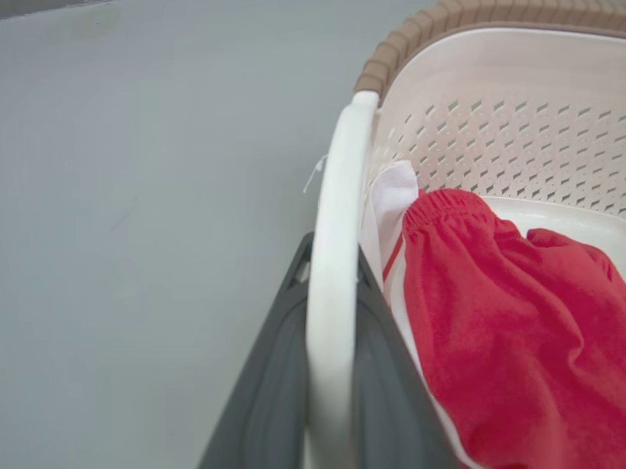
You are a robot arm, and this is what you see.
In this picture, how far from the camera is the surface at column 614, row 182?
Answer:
About 0.20 m.
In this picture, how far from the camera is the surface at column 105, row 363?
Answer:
About 0.23 m.
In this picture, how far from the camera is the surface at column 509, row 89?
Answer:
About 0.17 m.
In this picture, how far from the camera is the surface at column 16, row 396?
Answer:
About 0.23 m.
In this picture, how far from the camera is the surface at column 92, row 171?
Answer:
About 0.28 m.
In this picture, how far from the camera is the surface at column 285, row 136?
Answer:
About 0.28 m.
